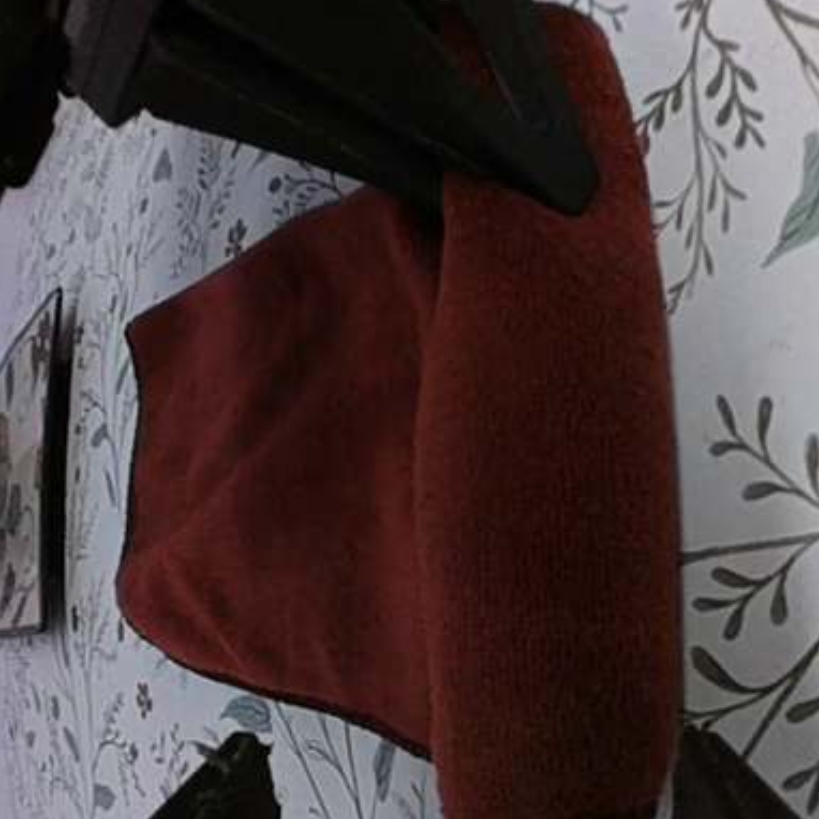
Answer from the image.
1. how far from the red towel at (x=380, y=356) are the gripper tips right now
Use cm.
Something like 11.4 cm.
